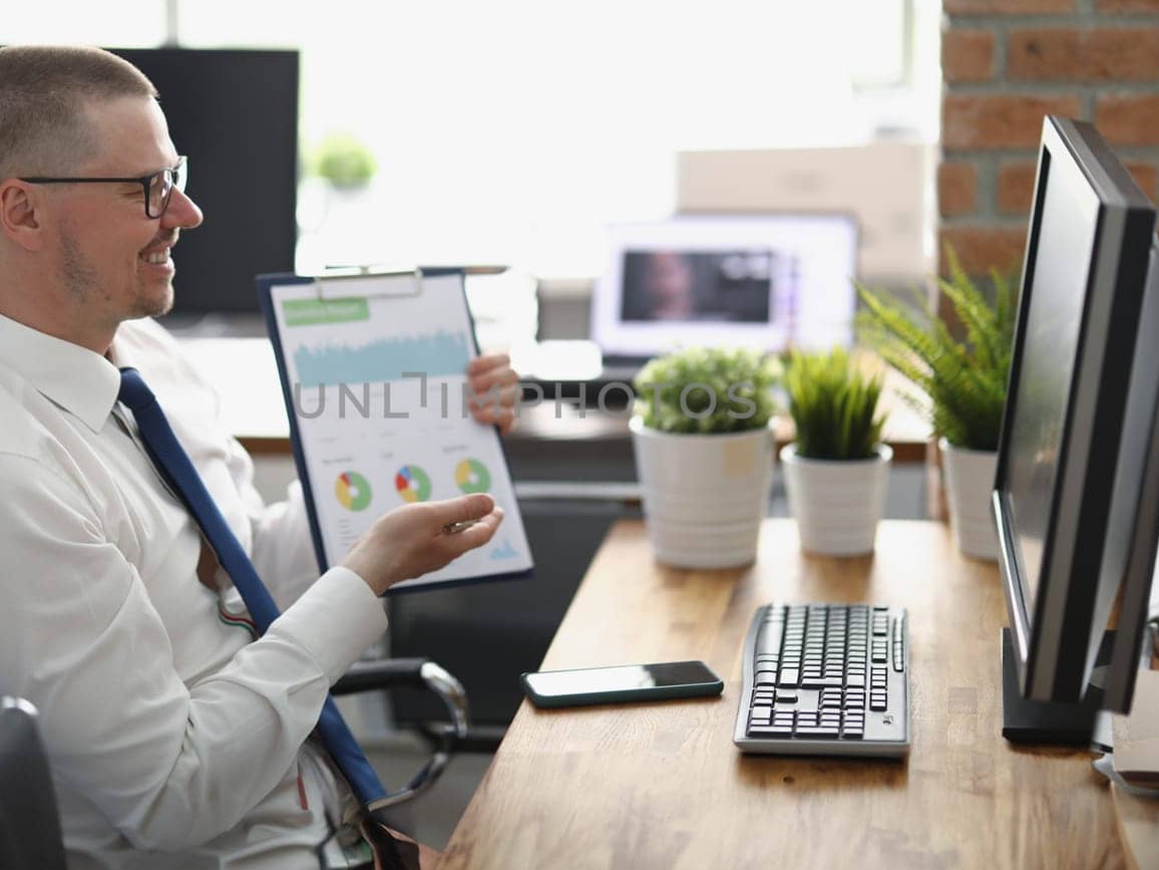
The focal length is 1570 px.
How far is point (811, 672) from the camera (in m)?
1.424
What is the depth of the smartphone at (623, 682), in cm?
147.2
